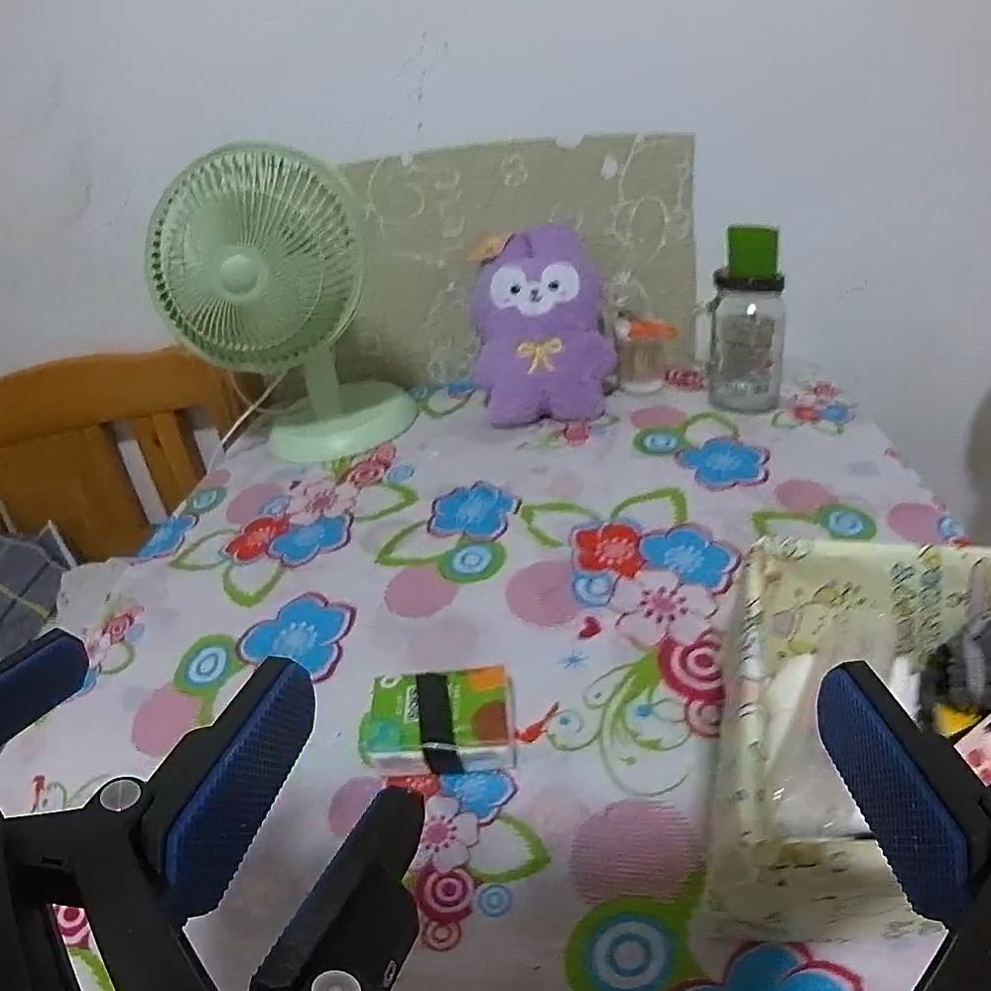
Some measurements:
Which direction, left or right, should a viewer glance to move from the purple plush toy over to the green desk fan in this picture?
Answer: Left.
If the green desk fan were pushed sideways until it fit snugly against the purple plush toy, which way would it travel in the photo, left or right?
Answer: Right.
